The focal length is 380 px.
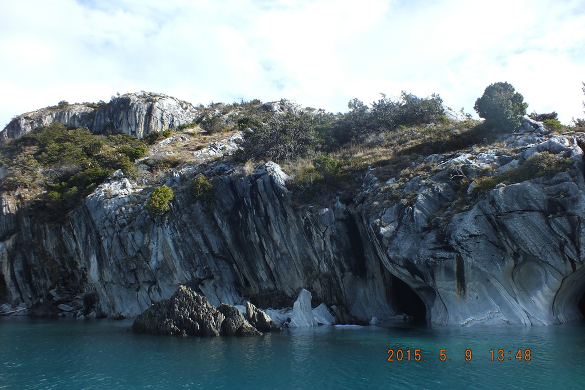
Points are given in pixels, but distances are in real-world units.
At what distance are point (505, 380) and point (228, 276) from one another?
2462 centimetres

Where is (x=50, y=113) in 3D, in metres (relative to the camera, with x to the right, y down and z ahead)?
(-47.29, -15.97, 74.38)

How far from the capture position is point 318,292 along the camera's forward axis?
29234 millimetres

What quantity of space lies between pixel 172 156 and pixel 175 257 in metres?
16.0

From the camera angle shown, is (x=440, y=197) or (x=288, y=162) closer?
(x=440, y=197)

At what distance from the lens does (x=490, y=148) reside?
27.2 metres

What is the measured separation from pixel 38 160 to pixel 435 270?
169 ft

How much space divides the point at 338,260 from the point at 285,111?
45.6 meters

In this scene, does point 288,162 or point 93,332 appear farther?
point 288,162

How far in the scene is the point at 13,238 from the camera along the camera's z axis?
4347 cm

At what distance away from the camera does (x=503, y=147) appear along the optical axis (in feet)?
86.9

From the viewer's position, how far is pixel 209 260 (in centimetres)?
3434

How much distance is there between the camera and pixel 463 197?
23828 millimetres

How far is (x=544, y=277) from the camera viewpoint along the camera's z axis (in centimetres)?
2088

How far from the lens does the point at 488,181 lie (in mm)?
22922

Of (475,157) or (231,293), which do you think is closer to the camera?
(475,157)

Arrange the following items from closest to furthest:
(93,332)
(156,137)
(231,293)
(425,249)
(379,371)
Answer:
(379,371), (425,249), (93,332), (231,293), (156,137)

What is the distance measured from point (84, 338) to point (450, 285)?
77.4ft

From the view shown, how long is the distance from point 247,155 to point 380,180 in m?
14.6

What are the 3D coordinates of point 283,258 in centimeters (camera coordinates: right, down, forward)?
(-77, 524, 3114)

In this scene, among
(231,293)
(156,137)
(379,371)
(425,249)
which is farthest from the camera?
(156,137)

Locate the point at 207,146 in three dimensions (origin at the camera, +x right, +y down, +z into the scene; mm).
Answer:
(-11404, -6484, 50812)

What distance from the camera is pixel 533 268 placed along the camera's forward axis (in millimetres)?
21203
